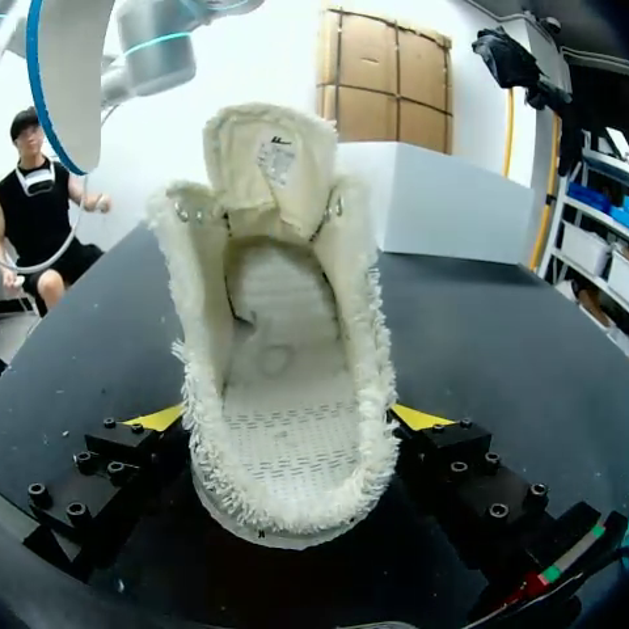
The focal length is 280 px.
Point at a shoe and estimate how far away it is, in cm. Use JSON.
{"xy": [287, 380], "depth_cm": 12.4}
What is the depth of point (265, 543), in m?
0.062
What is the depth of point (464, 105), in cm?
104.3
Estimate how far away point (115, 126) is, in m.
1.046
